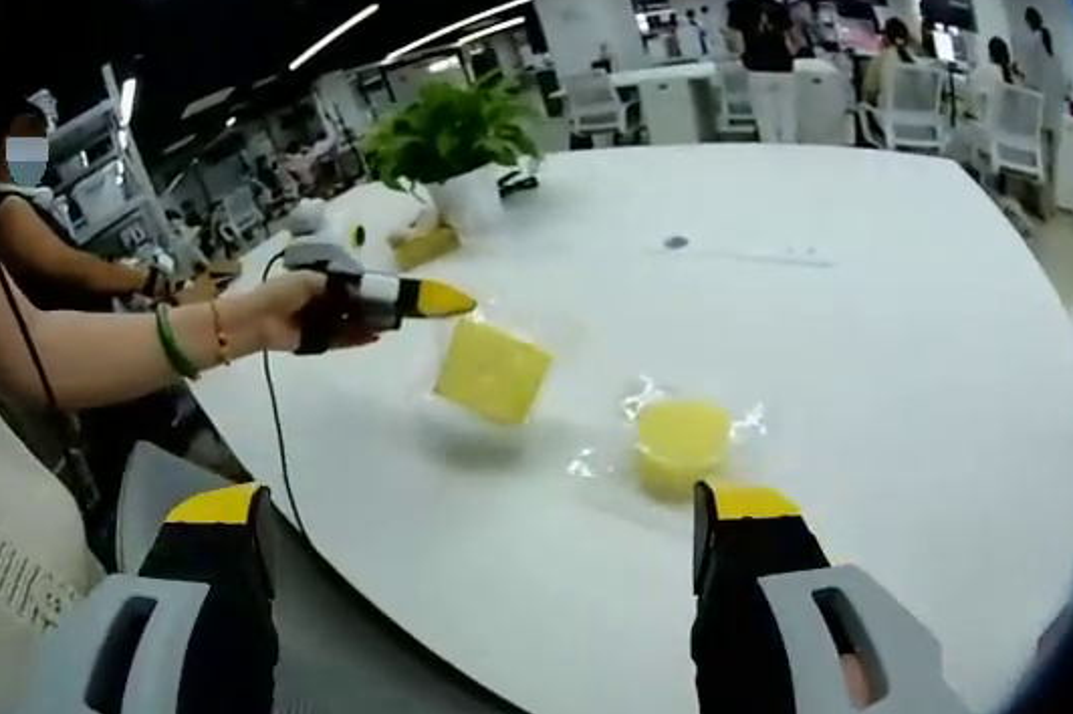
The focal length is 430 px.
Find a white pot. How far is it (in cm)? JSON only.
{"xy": [466, 200], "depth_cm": 82.9}
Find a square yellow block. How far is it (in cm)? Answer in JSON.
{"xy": [493, 370], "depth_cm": 35.3}
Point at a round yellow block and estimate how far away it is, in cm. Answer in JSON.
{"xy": [682, 442], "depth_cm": 27.7}
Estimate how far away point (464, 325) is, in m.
0.360
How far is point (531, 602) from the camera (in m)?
0.245
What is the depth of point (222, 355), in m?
0.317
